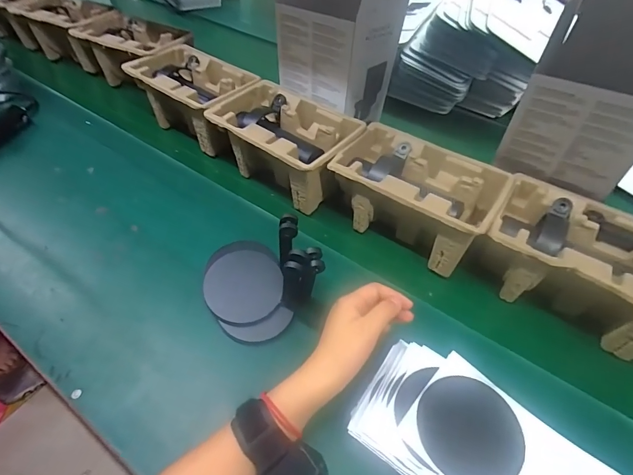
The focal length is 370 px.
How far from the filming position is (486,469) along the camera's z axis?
0.336m

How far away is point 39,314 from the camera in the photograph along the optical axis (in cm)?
45.2

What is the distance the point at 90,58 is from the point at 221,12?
1.848 feet

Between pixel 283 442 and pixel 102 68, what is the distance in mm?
845

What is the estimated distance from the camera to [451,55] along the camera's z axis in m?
0.718

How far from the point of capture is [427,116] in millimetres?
940

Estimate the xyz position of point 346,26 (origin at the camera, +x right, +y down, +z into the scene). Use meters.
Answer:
(0.042, -0.302, 0.530)

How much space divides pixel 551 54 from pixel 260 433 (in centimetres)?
52.1

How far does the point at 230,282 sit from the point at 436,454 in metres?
0.287

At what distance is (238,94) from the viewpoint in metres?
0.622

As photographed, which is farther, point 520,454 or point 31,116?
point 31,116

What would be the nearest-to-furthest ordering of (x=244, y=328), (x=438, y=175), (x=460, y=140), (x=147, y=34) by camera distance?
1. (x=244, y=328)
2. (x=438, y=175)
3. (x=147, y=34)
4. (x=460, y=140)

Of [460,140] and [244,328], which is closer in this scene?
[244,328]

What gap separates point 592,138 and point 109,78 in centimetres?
89.2

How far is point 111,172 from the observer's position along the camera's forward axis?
2.039 ft

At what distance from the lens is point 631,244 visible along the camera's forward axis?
0.473 m

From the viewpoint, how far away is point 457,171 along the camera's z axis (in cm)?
54.6

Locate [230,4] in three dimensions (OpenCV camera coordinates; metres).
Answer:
(-0.291, -0.782, 1.229)

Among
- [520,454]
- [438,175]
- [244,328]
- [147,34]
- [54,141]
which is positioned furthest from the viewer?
[147,34]

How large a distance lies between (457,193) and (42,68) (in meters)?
1.185

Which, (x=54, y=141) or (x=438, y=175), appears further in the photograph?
(x=54, y=141)

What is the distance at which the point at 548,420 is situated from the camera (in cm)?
43.2

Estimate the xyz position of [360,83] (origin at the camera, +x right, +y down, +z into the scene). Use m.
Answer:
(0.071, -0.252, 0.605)
